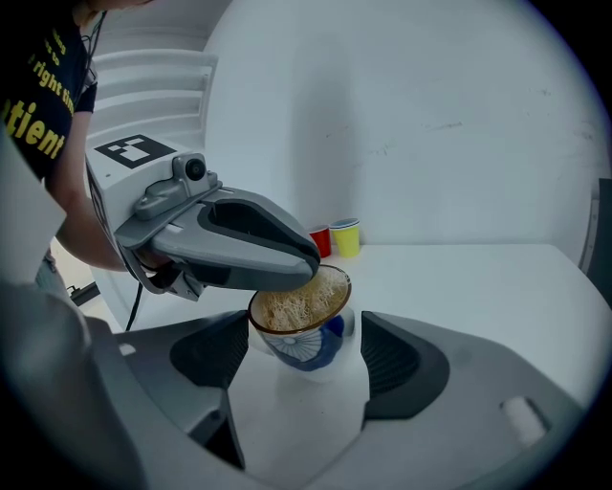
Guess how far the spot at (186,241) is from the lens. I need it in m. 0.084
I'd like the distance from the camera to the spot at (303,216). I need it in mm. 503
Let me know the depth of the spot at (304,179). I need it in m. 0.437
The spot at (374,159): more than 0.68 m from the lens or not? No
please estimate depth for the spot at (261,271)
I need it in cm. 9.2
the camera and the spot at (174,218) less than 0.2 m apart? Yes
